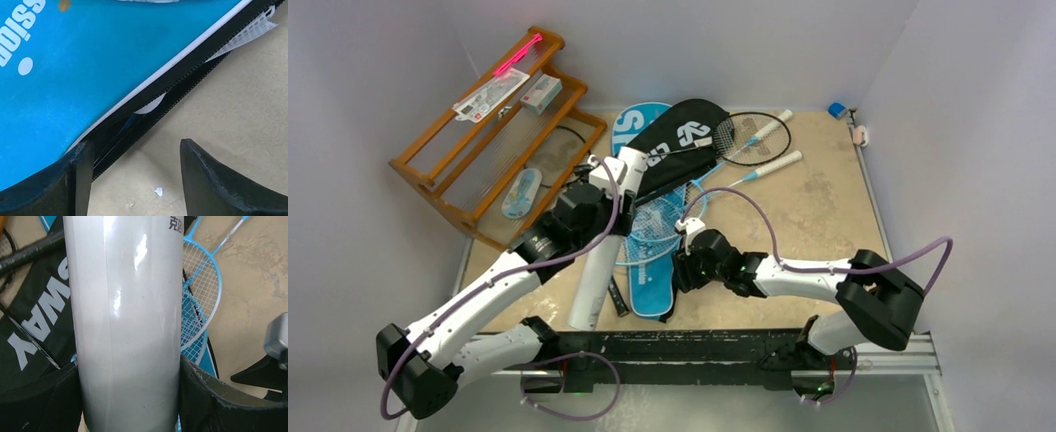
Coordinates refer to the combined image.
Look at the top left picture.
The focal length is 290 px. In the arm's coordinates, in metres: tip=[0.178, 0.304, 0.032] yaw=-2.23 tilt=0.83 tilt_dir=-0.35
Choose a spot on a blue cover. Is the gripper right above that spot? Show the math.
Blue cover: at (52, 77)
Where the gripper would land: (151, 135)
Offset right in the picture ≈ -0.041 m
Offset up in the picture ≈ 0.034 m
Picture right, in the arm's axes = (cos(yaw), sin(yaw)) = (cos(-2.23), sin(-2.23)) = (-0.612, -0.790)
Picture up, in the arm's axes = (-sin(yaw), cos(yaw)) = (0.790, -0.612)
Move = offset right * picture right + offset up * picture up = -0.041 * (-0.612, -0.790) + 0.034 * (0.790, -0.612) = (0.052, 0.012) m
Target = tip + move = (0.178, 0.304) + (0.052, 0.012) = (0.230, 0.316) m
Length of the move = sqrt(0.052^2 + 0.012^2) = 0.053 m
Lined up (within 0.02 m)? 0.053 >= 0.02, so no
